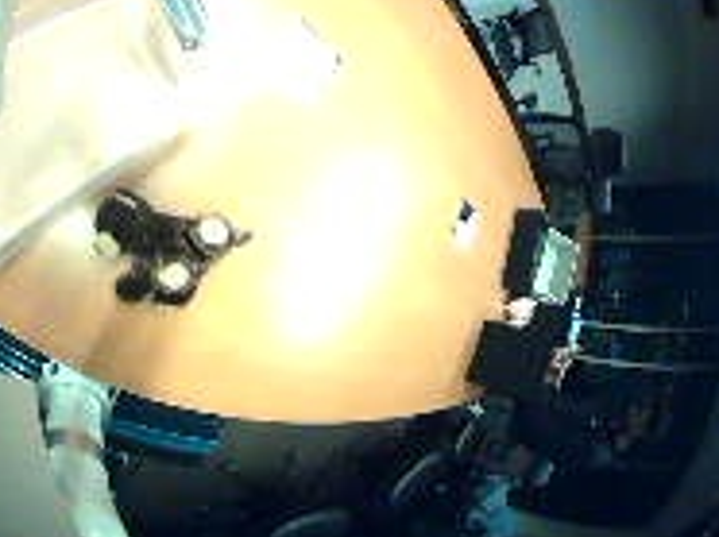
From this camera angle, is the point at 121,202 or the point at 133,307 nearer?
the point at 121,202

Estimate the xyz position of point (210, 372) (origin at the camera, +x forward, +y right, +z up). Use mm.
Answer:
(511, -263, -209)

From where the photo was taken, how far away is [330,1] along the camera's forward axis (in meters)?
0.46

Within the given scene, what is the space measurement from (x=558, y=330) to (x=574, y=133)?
2367 millimetres

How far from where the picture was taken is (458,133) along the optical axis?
2.923 feet

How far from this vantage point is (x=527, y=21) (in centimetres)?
168.7

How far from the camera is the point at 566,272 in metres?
1.44

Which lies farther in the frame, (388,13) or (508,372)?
(508,372)

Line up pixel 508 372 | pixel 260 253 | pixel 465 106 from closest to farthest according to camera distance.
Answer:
1. pixel 260 253
2. pixel 465 106
3. pixel 508 372

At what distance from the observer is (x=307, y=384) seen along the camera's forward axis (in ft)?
2.21

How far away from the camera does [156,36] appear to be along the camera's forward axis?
10.88 inches

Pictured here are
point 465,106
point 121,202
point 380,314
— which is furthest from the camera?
point 465,106

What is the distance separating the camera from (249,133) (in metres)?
0.44

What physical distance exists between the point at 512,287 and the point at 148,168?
1441 mm

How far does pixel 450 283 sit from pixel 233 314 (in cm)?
72.7

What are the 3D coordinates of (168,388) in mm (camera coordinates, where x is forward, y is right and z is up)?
(462, -323, -240)

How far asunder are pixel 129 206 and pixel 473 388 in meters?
1.54

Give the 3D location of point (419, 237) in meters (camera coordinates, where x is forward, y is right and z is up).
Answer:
(0.835, 0.172, 0.083)

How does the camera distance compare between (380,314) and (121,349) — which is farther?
(380,314)

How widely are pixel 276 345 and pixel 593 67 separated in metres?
3.37

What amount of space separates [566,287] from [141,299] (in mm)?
1741

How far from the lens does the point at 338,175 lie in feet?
1.94

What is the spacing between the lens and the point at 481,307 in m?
1.24
